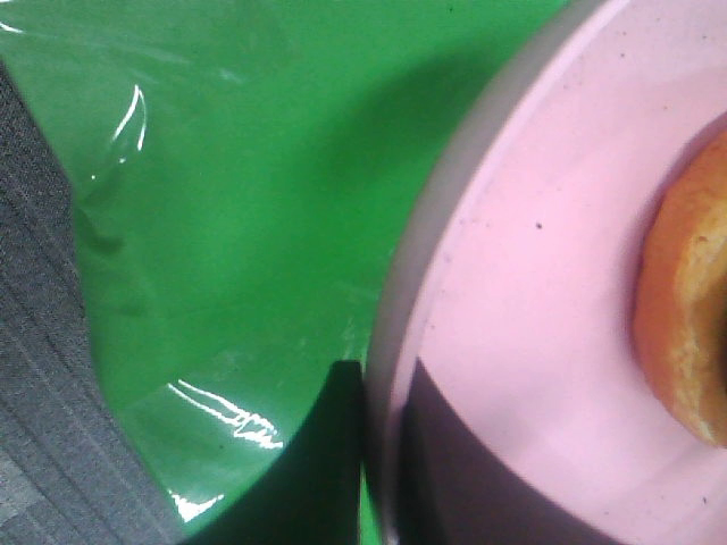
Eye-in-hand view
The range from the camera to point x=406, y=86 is 9.1 inches.
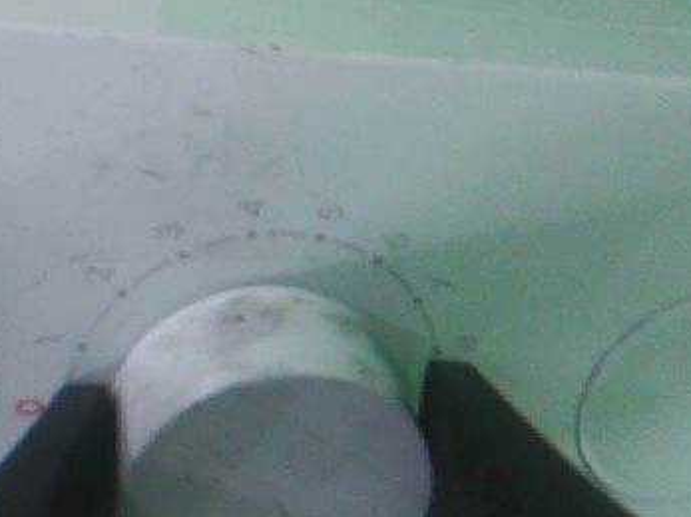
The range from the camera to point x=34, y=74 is 3.8 inches.
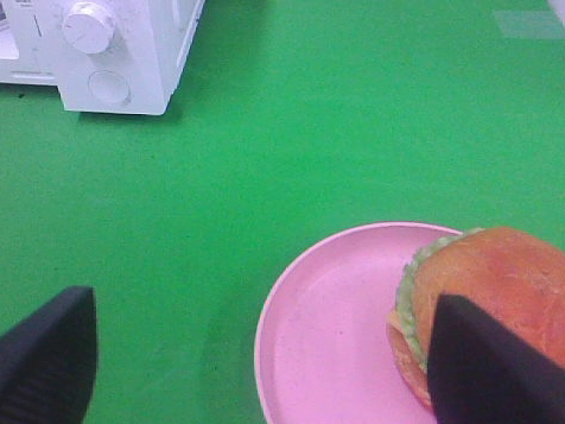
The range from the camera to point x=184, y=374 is 14.7 inches.
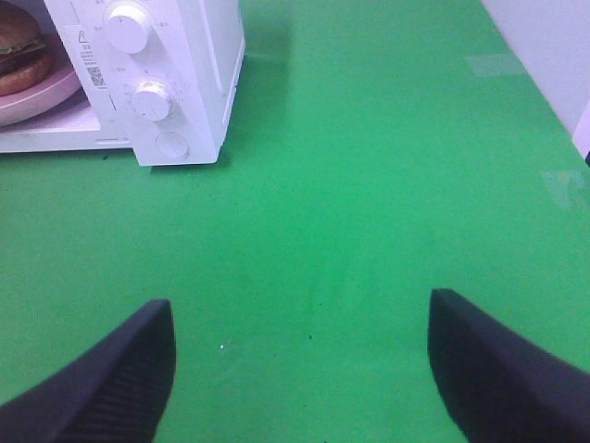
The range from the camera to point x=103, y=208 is 20.4 inches.
